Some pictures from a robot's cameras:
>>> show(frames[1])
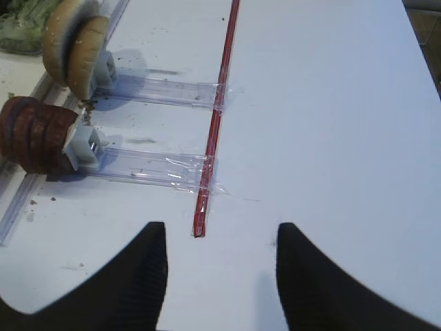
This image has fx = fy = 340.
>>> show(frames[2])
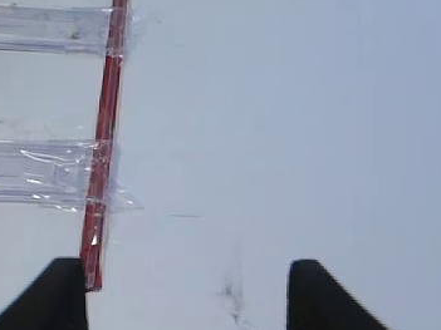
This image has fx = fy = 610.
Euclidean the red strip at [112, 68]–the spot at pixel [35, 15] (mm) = 68
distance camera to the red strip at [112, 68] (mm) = 376
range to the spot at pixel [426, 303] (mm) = 314
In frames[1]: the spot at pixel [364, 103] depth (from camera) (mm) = 406
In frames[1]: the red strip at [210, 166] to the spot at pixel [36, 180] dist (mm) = 167
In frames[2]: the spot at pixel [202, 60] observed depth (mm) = 388
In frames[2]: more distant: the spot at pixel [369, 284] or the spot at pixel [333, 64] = spot at pixel [333, 64]
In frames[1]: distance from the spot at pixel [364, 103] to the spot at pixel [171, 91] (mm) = 232
